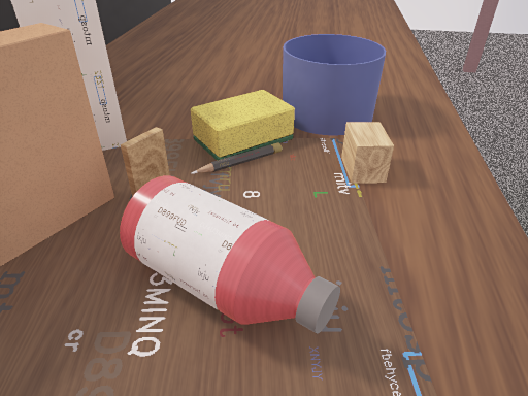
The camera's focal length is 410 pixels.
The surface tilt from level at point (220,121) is 0 deg.
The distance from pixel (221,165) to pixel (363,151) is 14.0 centimeters.
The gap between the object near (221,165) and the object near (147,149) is 2.1 centimeters.
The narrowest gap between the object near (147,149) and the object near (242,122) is 5.7 centimeters.
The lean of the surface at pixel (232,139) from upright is 0 deg.
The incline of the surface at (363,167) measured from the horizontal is 90 deg.
